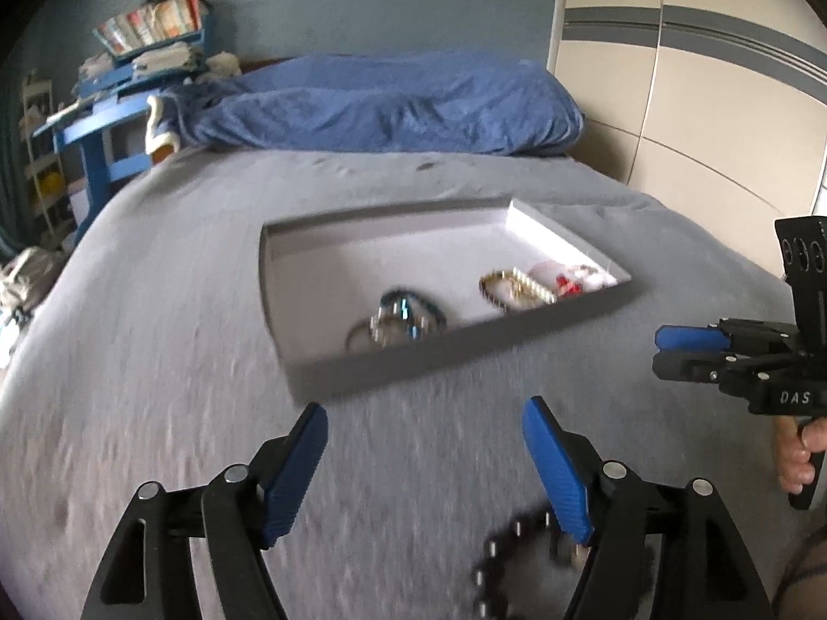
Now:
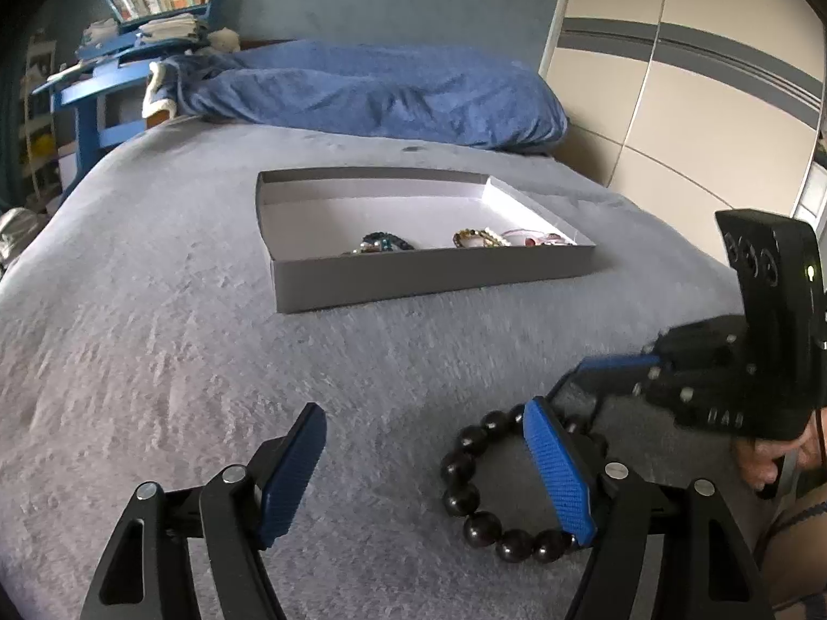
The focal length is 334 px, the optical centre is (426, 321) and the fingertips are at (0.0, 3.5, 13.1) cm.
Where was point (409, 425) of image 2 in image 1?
[440, 531]
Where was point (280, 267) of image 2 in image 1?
[289, 372]
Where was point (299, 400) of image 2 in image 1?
[326, 509]
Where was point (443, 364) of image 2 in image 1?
[474, 456]
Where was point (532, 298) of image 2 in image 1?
[566, 351]
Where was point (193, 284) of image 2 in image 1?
[204, 368]
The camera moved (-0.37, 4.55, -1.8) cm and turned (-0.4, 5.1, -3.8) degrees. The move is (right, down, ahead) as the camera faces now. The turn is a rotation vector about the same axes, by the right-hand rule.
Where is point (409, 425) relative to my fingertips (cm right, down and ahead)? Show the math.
Match in image 1: (440, 531)
Lens distortion: too large to triangulate
Depth by eye ≈ 14.6 cm
Right of the camera ≈ -0.8 cm
Down from the camera ≈ 4.7 cm
Offset = (right, down, depth) − fingertips = (-0.8, 4.7, 14.6) − (0.0, 3.5, 13.1) = (-0.8, 1.2, 1.5) cm
If I closed now, would that point be between the fingertips? maybe
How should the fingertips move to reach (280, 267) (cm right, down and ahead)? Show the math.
Match in image 1: (289, 372)
Lens distortion: too large to triangulate
Depth by eye ≈ 16.3 cm
Right of the camera ≈ -7.7 cm
Down from the camera ≈ -2.8 cm
Offset = (right, down, depth) − fingertips = (-7.7, -2.8, 16.3) − (0.0, 3.5, 13.1) = (-7.7, -6.3, 3.2) cm
If I closed now, would that point be between the fingertips? no
